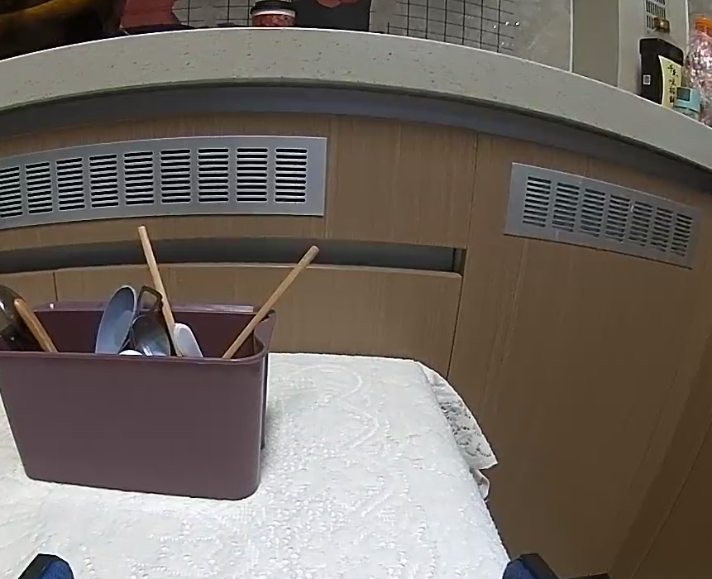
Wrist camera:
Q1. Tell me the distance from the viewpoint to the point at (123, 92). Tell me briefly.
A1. Estimated at 43.2 cm.

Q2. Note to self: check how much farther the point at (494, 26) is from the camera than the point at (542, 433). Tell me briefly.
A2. The point at (494, 26) is 37.5 cm farther back.

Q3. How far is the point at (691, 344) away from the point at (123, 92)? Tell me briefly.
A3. 75.7 cm

